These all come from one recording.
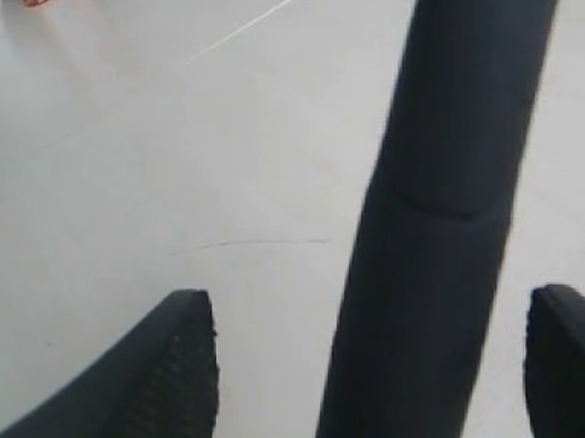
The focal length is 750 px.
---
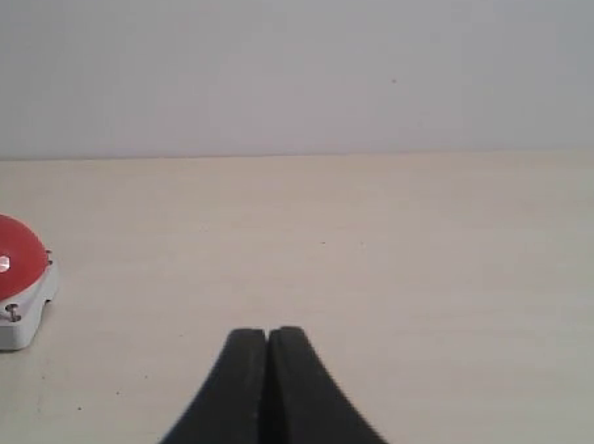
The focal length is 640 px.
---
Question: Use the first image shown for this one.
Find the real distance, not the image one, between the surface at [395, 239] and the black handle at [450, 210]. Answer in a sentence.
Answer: As the crow flies, the surface at [395, 239] to the black handle at [450, 210] is 8 mm.

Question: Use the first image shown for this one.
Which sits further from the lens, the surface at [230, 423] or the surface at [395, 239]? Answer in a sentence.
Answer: Depth comparison of the surface at [395, 239] and the surface at [230, 423]: the farther is the surface at [230, 423].

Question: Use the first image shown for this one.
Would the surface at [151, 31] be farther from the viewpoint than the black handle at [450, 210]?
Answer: Yes.

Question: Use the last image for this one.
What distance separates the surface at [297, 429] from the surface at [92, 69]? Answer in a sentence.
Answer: Measured in 3D, the distance from the surface at [297, 429] to the surface at [92, 69] is 639 mm.

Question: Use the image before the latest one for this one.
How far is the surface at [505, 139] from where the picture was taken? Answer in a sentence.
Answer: Seen from the camera, the surface at [505, 139] lies at a depth of 84 mm.

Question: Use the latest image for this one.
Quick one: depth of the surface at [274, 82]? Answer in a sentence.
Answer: The surface at [274, 82] is at a depth of 673 mm.

